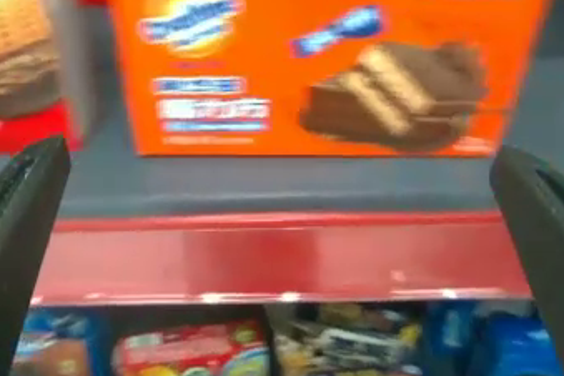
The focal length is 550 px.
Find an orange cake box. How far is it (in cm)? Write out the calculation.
Location: (326, 37)
Opposite edges: (116, 41), (534, 35)
Span in the image = sqrt((534 - 116)^2 + (41 - 35)^2) = 418 px
True span ≈ 17.8 cm
Depth = focal length * true span / span in the image = 550 * 17.8 / 418 = 23.4 cm
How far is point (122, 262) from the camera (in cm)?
24.6
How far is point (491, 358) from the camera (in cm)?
53.6
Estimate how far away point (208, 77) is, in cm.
25.0
